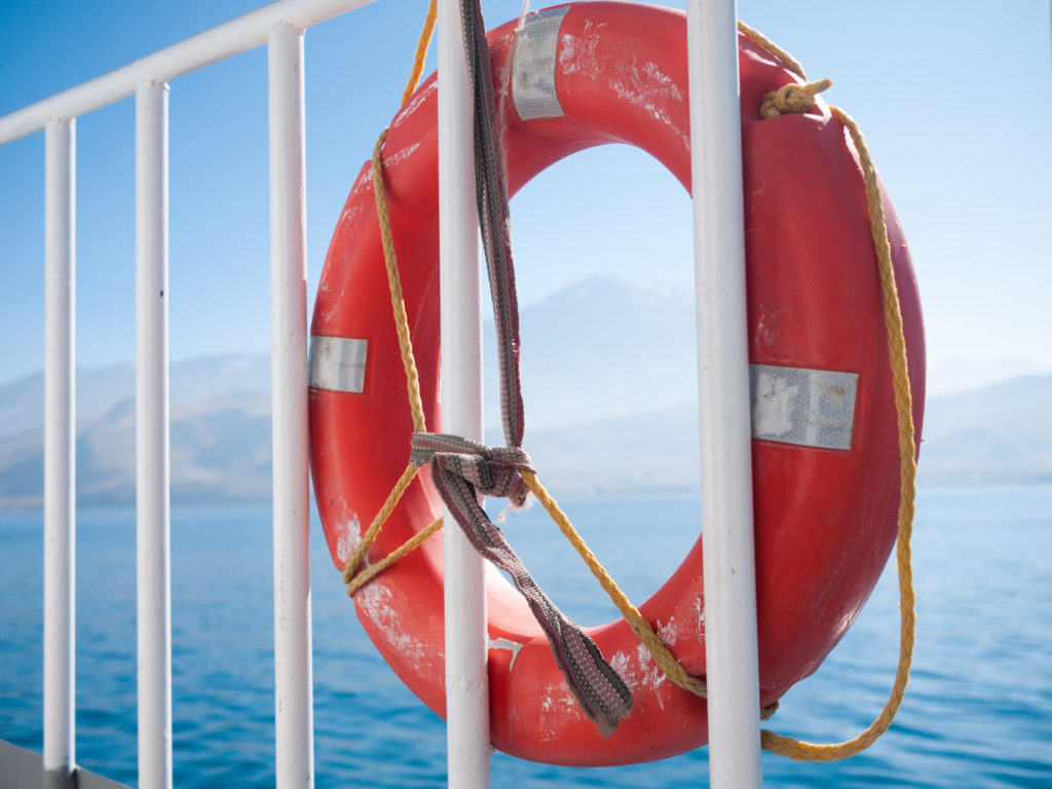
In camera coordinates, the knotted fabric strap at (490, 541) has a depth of 43.5 inches.
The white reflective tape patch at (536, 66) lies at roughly 46.6 inches from the camera.
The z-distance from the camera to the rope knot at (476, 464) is 44.0 inches.
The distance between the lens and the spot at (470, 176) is 45.1 inches.
